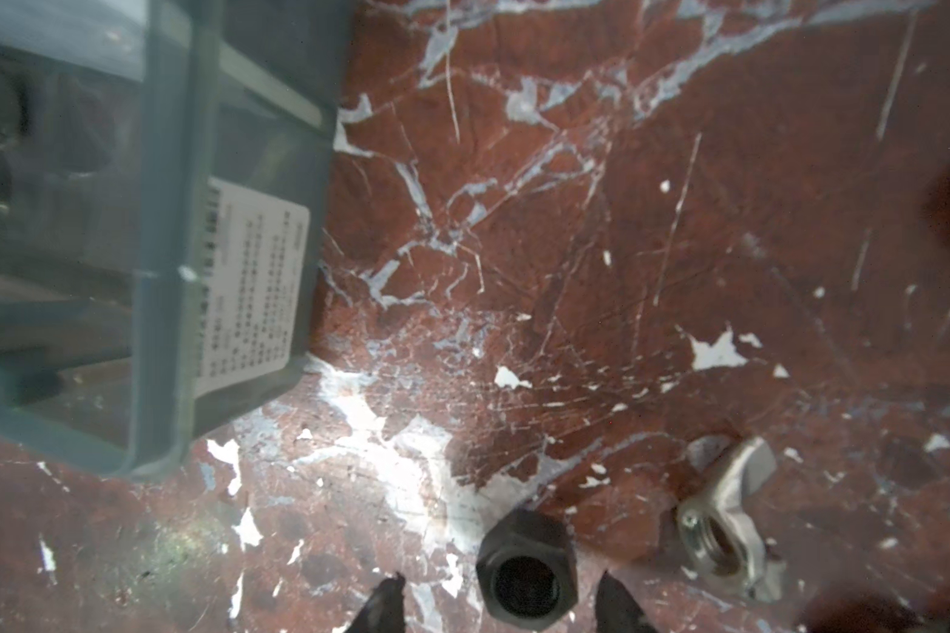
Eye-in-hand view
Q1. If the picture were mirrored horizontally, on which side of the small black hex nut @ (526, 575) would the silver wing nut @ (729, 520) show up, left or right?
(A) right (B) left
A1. (B)

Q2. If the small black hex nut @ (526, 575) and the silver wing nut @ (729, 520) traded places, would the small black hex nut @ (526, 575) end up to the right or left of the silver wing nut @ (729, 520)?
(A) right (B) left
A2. (A)

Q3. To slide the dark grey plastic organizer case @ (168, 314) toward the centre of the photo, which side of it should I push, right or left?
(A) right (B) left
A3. (B)

